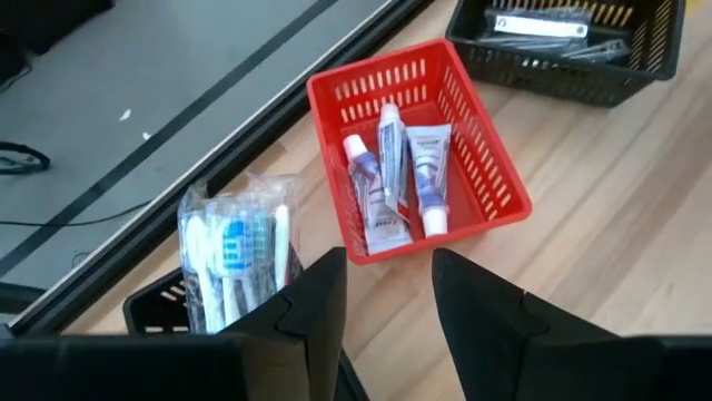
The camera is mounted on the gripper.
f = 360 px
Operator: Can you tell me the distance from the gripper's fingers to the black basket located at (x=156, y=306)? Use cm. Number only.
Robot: 19.5
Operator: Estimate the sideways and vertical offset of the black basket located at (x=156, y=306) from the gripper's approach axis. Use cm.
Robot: left by 14.3, down by 8.8
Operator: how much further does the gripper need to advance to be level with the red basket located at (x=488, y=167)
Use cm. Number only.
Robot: 14.0
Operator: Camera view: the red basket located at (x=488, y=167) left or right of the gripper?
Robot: right
